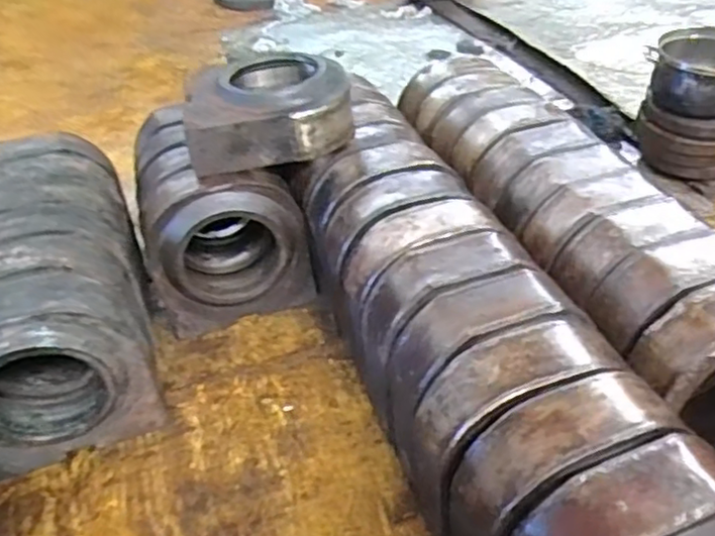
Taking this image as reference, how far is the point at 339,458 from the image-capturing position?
3.604 feet

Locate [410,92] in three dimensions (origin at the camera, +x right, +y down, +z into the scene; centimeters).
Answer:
(12.3, -40.4, 157.2)

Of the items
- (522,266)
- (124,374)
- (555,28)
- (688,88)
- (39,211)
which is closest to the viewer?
(522,266)

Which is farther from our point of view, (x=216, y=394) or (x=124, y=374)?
(x=216, y=394)

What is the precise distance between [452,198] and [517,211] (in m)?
0.119

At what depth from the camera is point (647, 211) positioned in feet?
3.418

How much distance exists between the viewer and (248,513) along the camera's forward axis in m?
1.028

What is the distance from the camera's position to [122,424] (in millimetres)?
1130

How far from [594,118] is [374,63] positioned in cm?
93.7

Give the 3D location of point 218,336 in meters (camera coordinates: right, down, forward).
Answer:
(-0.270, 0.134, 1.361)

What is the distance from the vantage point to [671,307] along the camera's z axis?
889 mm

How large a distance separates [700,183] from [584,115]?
38.9 cm

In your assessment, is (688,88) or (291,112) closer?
(291,112)

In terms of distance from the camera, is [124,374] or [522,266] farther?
[124,374]

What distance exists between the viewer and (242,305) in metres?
1.413

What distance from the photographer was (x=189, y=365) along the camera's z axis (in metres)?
1.299

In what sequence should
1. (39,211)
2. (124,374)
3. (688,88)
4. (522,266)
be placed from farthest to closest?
(688,88)
(39,211)
(124,374)
(522,266)

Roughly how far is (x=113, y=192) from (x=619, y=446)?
1152mm

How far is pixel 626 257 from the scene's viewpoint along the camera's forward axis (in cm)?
96.6

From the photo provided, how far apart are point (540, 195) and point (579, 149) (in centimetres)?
13.0

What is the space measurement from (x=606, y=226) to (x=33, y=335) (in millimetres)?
835

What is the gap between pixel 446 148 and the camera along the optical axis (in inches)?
55.50

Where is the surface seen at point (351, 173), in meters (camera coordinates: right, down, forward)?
(-0.009, -0.170, 1.232)
